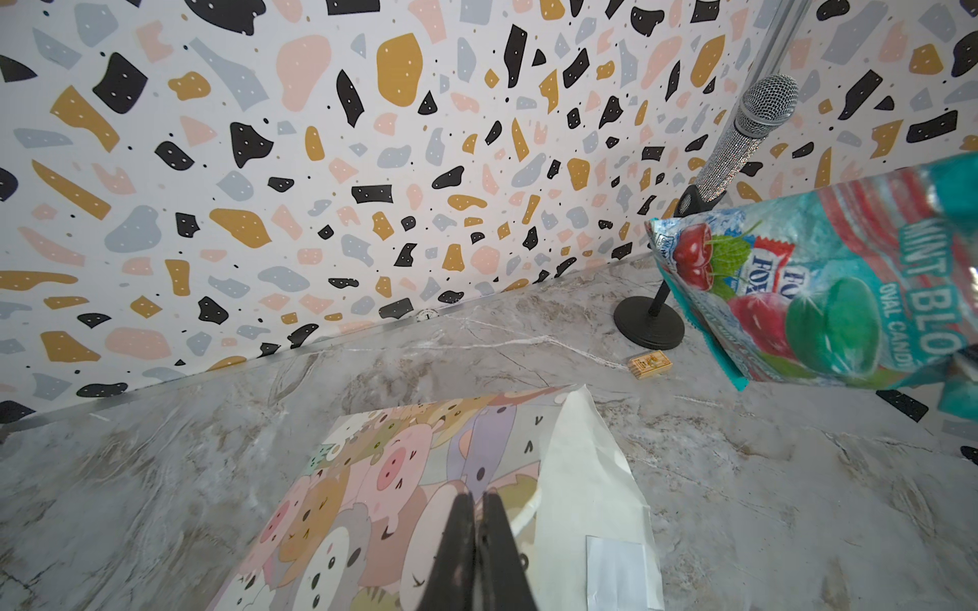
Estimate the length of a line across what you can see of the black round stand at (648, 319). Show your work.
Actual span ≈ 10.7 cm
Opposite edges: (637, 295), (662, 349)
Span in the image = √((662 − 637)² + (349 − 295)²) = 60 px
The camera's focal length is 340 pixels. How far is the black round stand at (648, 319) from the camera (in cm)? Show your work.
Depth = focal length × actual span ÷ span in the image = 340 × 10.7 ÷ 60 = 60.6 cm
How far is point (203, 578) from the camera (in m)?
0.327
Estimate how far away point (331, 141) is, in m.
0.401
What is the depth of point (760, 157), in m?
0.639
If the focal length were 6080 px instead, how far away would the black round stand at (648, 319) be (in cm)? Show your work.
Depth = focal length × actual span ÷ span in the image = 6080 × 10.7 ÷ 60 = 1084.3 cm
